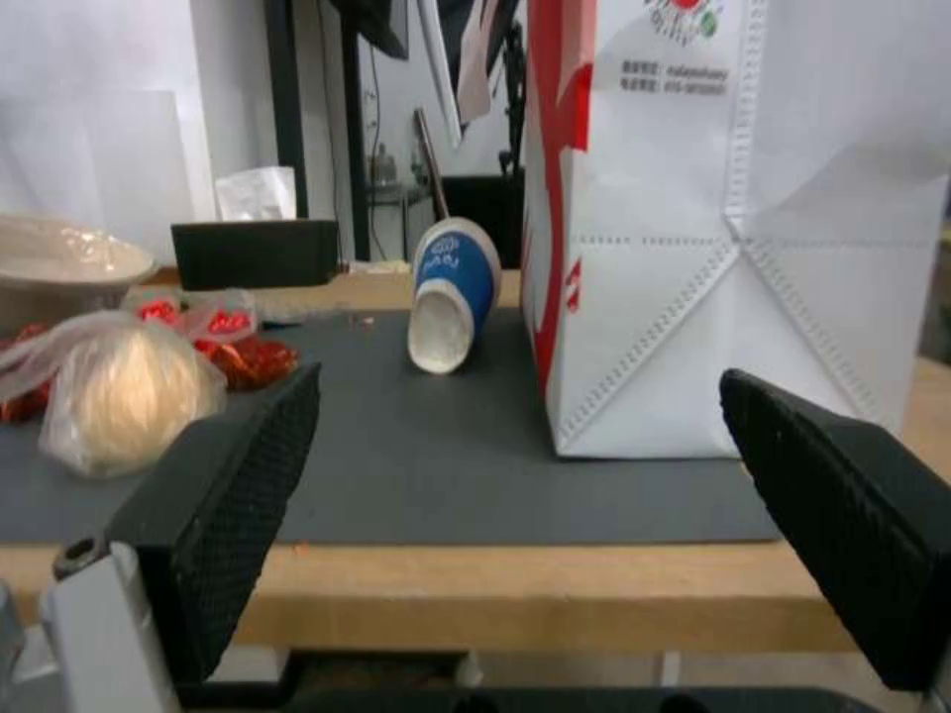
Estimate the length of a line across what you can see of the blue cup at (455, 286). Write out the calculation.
Physical size ≈ 13.4 cm
Edge pixels: (449, 372), (460, 218)
Size in pixels = sqrt((460 - 449)^2 + (372 - 218)^2) = 154 px
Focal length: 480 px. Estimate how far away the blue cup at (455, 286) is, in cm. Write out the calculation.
Depth = focal length * physical size / size in pixels = 480 * 13.4 / 154 = 41.8 cm
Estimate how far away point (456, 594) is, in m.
0.189
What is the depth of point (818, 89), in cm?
22.9
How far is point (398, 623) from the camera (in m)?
0.190
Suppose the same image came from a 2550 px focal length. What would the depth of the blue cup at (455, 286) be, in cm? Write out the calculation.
Depth = focal length * physical size / size in pixels = 2550 * 13.4 / 154 = 221.9 cm
